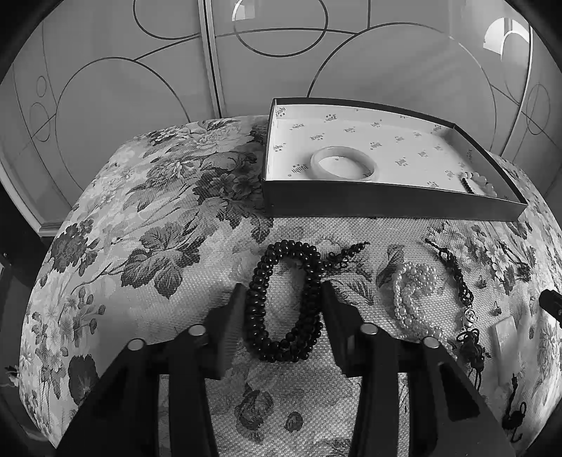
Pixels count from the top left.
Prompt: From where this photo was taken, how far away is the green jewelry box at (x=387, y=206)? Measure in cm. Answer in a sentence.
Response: The camera is 15.4cm from the green jewelry box at (x=387, y=206).

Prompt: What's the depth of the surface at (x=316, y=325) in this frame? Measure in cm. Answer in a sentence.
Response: The surface at (x=316, y=325) sits about 11.0cm away.

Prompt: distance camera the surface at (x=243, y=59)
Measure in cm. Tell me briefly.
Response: 26.7cm.

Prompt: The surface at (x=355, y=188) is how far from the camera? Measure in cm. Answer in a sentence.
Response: It's about 14.1cm away.

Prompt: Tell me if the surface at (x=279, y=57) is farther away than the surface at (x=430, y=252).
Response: Yes.

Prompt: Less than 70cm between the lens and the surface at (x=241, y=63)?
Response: Yes.

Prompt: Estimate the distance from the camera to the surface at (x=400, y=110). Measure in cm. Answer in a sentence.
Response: That's 26.6cm.

